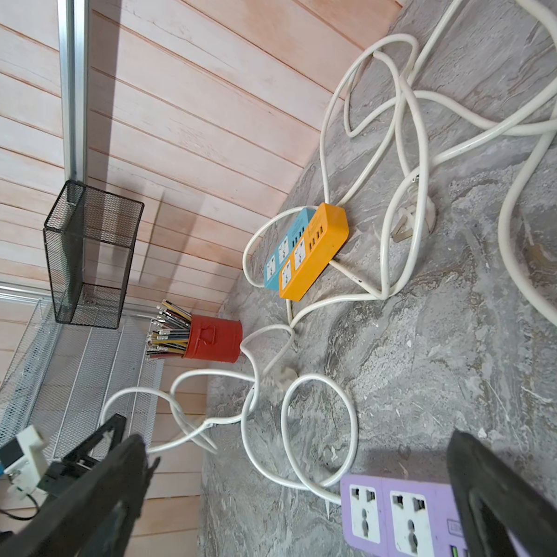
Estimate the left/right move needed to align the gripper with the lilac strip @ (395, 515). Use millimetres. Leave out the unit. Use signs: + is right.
+69
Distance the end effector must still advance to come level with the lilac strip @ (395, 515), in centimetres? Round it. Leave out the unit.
7
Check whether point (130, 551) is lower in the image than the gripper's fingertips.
yes
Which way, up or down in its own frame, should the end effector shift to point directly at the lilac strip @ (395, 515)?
down
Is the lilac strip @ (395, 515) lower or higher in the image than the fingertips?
lower
